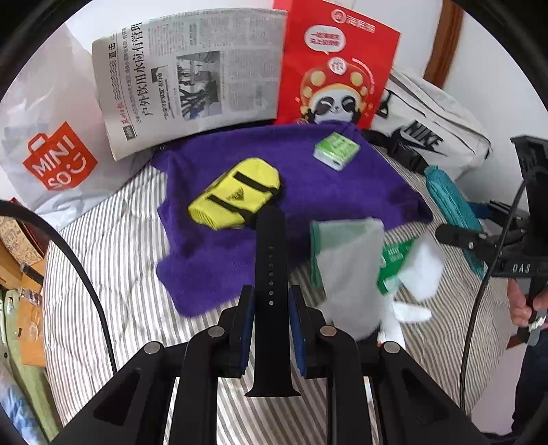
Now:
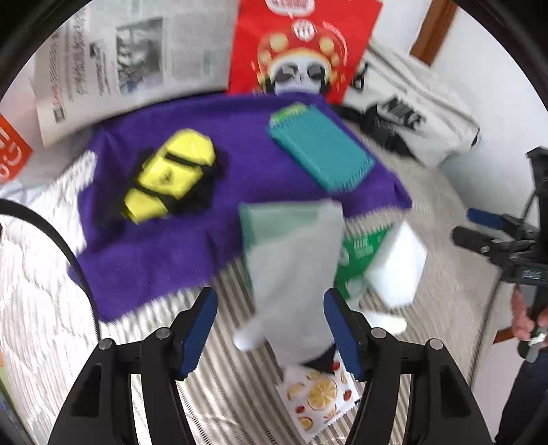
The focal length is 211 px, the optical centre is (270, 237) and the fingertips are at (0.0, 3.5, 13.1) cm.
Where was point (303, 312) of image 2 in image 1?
[359, 301]
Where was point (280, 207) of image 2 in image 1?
[340, 222]
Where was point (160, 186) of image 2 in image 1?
[235, 202]
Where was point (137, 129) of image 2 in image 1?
[201, 151]
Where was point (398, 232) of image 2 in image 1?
[422, 241]
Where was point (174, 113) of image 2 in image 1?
[232, 139]
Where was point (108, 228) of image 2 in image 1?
[191, 235]
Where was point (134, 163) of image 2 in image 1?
[202, 181]
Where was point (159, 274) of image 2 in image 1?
[239, 275]
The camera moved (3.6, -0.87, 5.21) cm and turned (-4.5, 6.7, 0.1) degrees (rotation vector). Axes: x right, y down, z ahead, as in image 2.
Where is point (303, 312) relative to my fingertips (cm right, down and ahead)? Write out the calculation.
In image 1: (359, 301)
Lens distortion: too large to triangulate
Depth: about 13.1 cm
Right of the camera: about 2.1 cm
Down from the camera: about 5.0 cm
From the fingertips = (right, down, depth) - fingertips = (2.1, 5.0, 13.1) - (0.0, 3.5, 13.1) = (2.1, 1.5, 0.0) cm
Between the fingers? maybe
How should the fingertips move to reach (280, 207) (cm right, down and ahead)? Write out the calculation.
In image 1: (340, 222)
Lens distortion: too large to triangulate
Depth: about 14.5 cm
Right of the camera = (x - centre x) * depth / focal length = (280 - 270) * 14.5 / 211 = 0.7 cm
Down from the camera = (y - centre y) * depth / focal length = (207 - 237) * 14.5 / 211 = -2.1 cm
From the fingertips = (right, down, depth) - fingertips = (0.7, -2.1, 14.5) - (0.0, 3.5, 13.1) = (0.7, -5.6, 1.4) cm
Between the fingers? no
